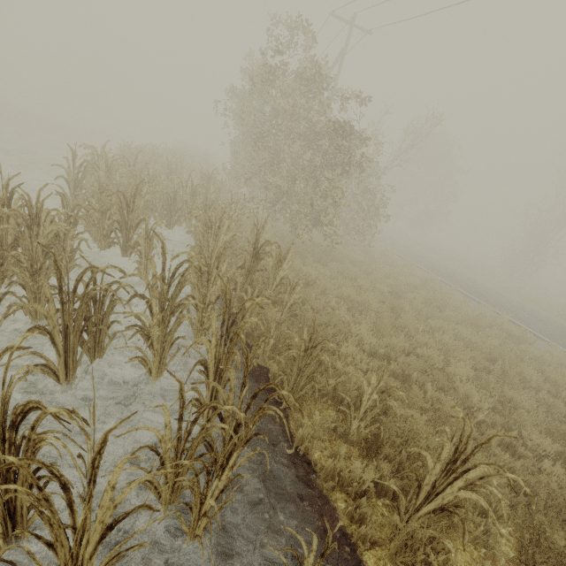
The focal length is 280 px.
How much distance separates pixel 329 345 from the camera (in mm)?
3543

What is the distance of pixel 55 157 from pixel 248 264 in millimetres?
14929

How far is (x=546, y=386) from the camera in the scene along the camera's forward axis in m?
6.95

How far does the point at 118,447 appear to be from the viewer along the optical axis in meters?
3.02

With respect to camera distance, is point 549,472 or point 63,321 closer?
point 63,321

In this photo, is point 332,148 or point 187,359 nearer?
point 187,359

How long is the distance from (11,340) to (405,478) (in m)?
5.32

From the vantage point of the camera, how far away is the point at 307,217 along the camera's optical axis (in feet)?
36.8

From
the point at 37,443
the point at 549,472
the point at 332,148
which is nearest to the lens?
the point at 37,443

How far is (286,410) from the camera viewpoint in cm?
407

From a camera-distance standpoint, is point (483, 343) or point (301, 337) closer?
point (301, 337)

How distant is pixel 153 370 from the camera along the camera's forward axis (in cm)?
379

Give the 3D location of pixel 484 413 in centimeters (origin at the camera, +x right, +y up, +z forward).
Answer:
(368, -239, 518)

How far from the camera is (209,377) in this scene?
10.4 ft

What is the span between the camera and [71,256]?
535cm

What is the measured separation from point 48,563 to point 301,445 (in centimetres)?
249

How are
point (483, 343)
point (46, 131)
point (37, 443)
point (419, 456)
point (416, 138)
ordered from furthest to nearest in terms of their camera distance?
point (46, 131)
point (416, 138)
point (483, 343)
point (419, 456)
point (37, 443)

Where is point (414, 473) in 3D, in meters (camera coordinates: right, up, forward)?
(1.22, -1.77, 2.63)

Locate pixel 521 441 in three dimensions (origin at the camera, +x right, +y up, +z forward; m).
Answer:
(3.93, -2.62, 4.67)

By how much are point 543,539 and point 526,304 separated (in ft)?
71.3

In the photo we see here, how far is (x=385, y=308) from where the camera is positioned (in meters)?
8.49

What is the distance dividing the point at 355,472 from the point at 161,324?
2.74 meters
